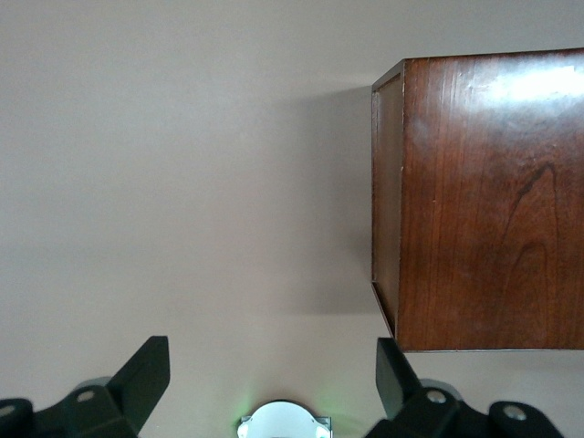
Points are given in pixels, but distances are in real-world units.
point-to-point distance the spot at pixel column 212, row 53–the spot at pixel column 305, row 162: 23.1 cm
the spot at pixel column 203, row 314 depth (from camera): 68.0 cm
true distance the spot at pixel column 66, row 155 to the spot at pixel column 169, row 127: 19.7 cm
the spot at pixel column 169, row 127 z-depth: 60.0 cm
the spot at pixel column 534, row 119 depth from viewpoint: 36.8 cm
direct distance the spot at pixel column 203, row 314–the spot at pixel column 534, row 119: 60.0 cm
depth of the spot at pixel column 305, row 162: 60.1 cm
the spot at pixel column 355, row 206 depth (from camera): 61.4 cm
